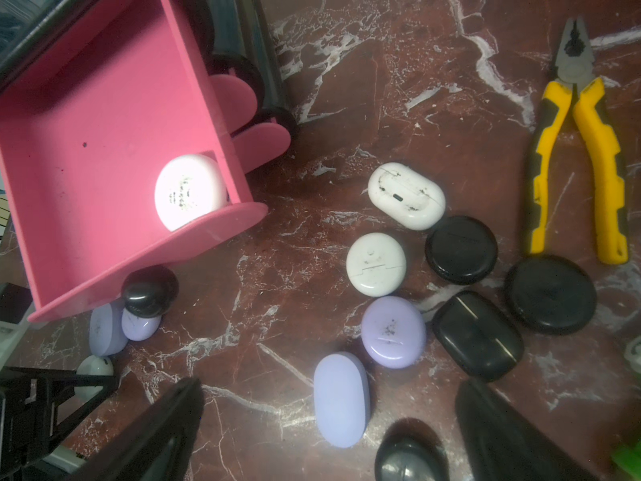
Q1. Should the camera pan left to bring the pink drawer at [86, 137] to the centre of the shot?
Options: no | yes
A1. yes

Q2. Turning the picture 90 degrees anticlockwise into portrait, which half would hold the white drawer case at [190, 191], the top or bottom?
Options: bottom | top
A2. bottom

